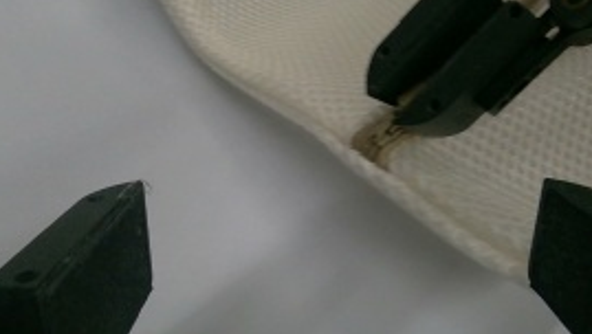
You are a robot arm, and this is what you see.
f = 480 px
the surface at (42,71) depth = 181 millimeters
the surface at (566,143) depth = 174 millimeters
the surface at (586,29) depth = 106 millimeters
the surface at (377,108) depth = 156 millimeters
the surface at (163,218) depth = 154 millimeters
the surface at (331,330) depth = 142 millimeters
